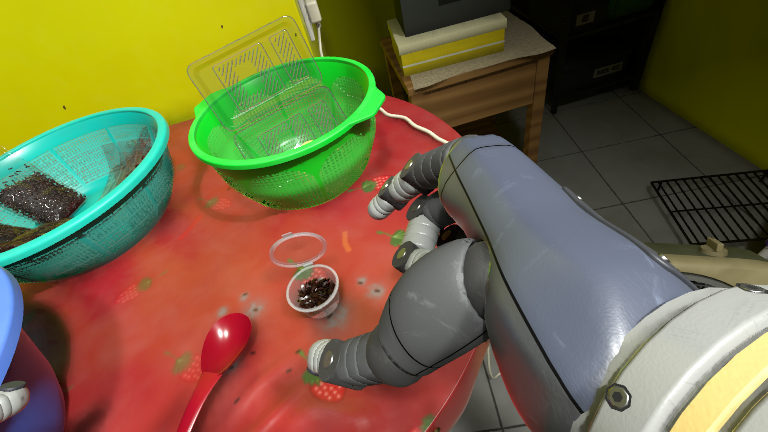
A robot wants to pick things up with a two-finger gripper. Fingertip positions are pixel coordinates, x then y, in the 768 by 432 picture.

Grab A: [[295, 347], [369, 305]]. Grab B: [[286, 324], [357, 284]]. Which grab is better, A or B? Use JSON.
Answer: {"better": "B", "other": "slips"}

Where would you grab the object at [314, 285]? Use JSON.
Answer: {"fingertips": [[294, 317], [346, 283]]}

